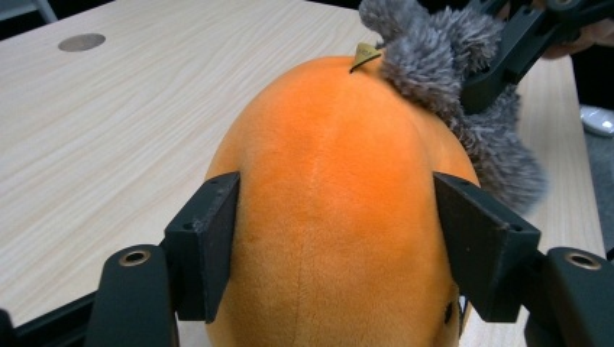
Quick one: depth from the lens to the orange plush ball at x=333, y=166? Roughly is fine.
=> 8 cm
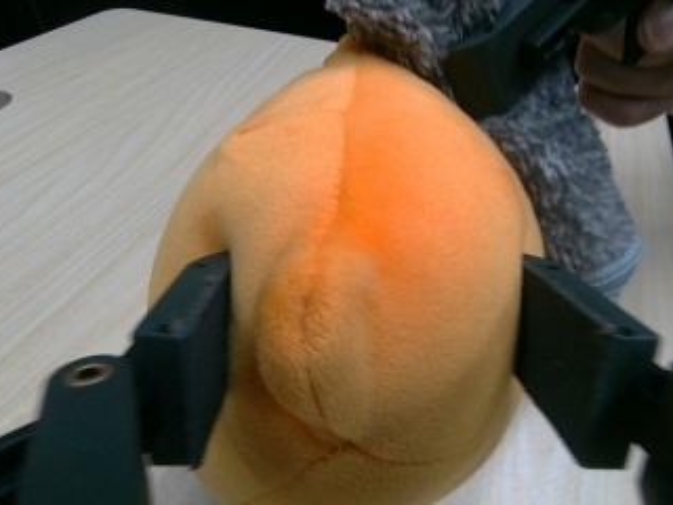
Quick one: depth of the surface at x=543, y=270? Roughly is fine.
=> 9 cm
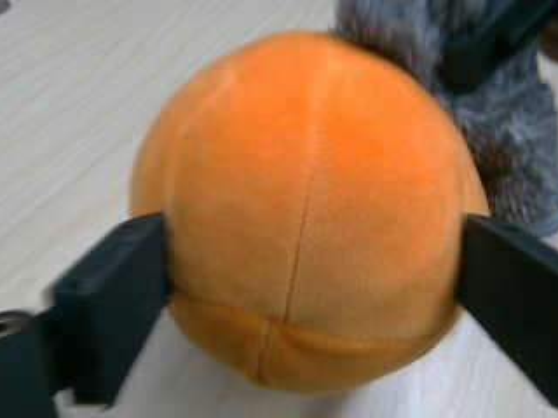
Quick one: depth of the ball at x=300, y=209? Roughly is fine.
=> 8 cm
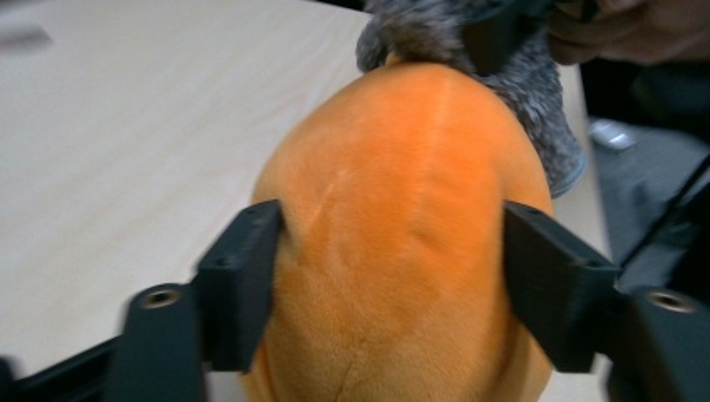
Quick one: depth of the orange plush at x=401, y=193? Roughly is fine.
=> 8 cm
